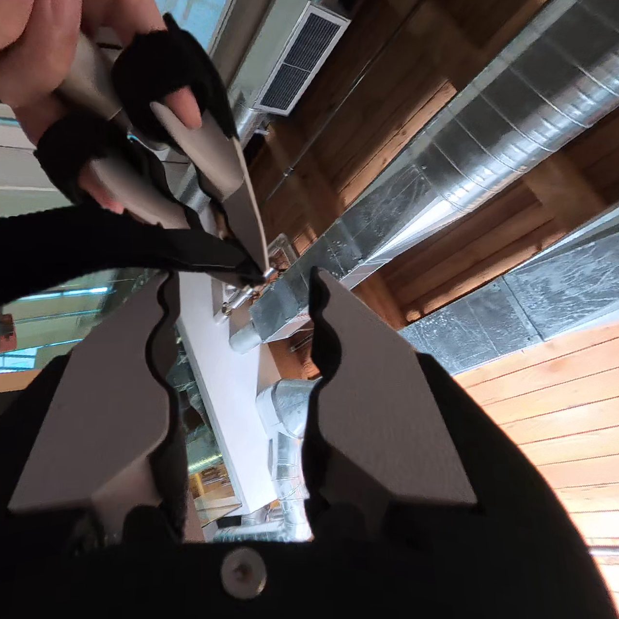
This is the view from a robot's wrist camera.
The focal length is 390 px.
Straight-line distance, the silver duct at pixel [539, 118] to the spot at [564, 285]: 0.64m.
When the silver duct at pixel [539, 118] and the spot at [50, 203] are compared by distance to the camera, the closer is the silver duct at pixel [539, 118].
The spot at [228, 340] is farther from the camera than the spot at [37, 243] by 3.28m.
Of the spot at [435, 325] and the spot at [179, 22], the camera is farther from the spot at [179, 22].
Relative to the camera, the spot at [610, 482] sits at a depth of 2.29m.
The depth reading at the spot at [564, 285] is 1.70m.
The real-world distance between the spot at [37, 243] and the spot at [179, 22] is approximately 3.43m.
